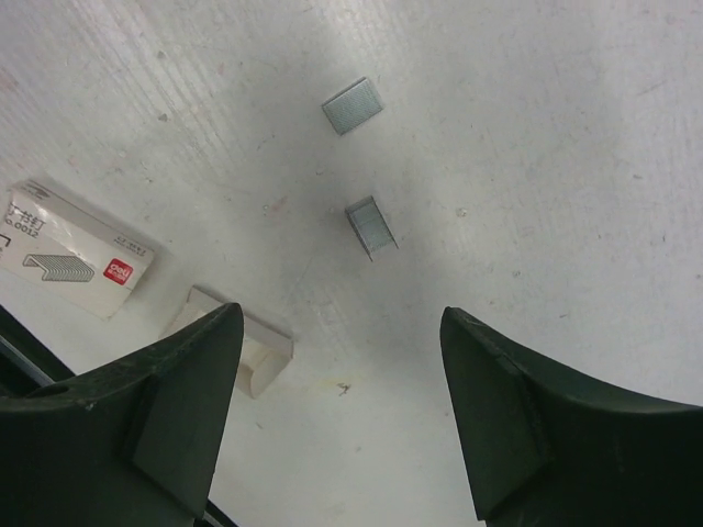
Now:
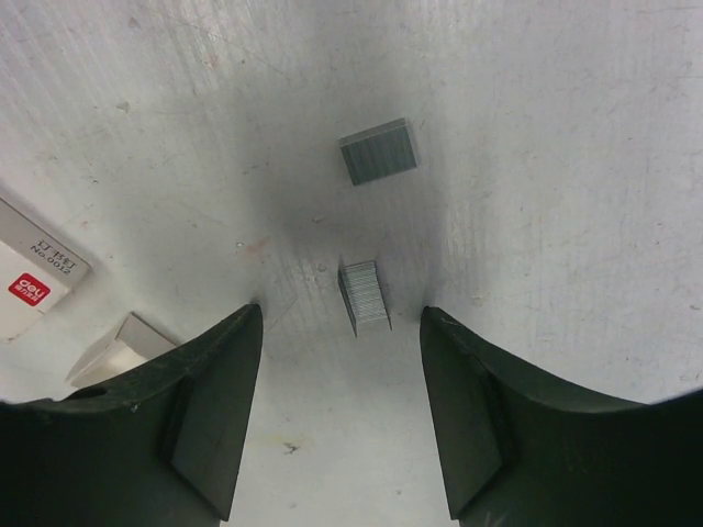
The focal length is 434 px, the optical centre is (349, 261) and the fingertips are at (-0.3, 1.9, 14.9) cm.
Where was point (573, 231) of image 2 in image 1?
[517, 134]
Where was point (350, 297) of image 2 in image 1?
[360, 232]
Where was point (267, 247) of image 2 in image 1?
[287, 204]
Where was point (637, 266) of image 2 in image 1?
[578, 151]
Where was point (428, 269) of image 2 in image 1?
[415, 193]
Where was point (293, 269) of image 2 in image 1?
[310, 218]
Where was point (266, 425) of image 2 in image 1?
[317, 370]
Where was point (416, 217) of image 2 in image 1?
[394, 152]
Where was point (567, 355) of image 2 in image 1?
[548, 244]
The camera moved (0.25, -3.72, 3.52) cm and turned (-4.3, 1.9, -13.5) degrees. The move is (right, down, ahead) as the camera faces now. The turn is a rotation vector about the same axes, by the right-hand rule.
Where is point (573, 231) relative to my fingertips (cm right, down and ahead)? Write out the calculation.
Same point in image 1: (517, 134)
Lens distortion: small
Corrected for the turn = (517, 134) rotated by (4.3, -1.9, 13.5) degrees = (533, 142)
Parallax in y = 142 − 231 = -89 px
Pixels from centre = 142 − 261 = -119 px
Depth = (focal length × move down − pixels from centre × move ahead) ÷ parallax = (434 × (-3.72) − (-119) × 3.52) ÷ (-89) = (-1614.48 − (-418.88)) ÷ (-89) = -1195.6 ÷ (-89) = 13.4 cm
Right of the camera = (x − centre x) × depth ÷ focal length = (573 − 349) × 13.4 ÷ 434 = 6.9 cm
Down from the camera = (y − centre y) × depth ÷ focal length = (231 − 261) × 13.4 ÷ 434 = -0.9 cm
From the fingertips = (right, down, depth) − fingertips = (6.9, -0.9, 13.4) − (-0.3, 1.9, 14.9) = (7.2, -2.8, -1.5) cm
Between the fingers? no
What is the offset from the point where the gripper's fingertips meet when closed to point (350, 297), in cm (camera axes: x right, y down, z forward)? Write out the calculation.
Same point in image 1: (360, 232)
Lens distortion: small
Corrected for the turn = (360, 232) rotated by (4.3, -1.9, 13.5) degrees = (356, 201)
Parallax in y = 201 − 297 = -96 px
Pixels from centre = 201 − 261 = -60 px
Depth = (focal length × move down − pixels from centre × move ahead) ÷ parallax = (434 × (-3.72) − (-60) × 3.52) ÷ (-96) = (-1614.48 − (-211.2)) ÷ (-96) = -1403.28 ÷ (-96) = 14.6 cm
Right of the camera = (x − centre x) × depth ÷ focal length = (350 − 349) × 14.6 ÷ 434 = 0.0 cm
Down from the camera = (y − centre y) × depth ÷ focal length = (297 − 261) × 14.6 ÷ 434 = 1.2 cm
From the fingertips = (right, down, depth) − fingertips = (0.0, 1.2, 14.6) − (-0.3, 1.9, 14.9) = (0.3, -0.7, -0.3) cm
Between the fingers? yes
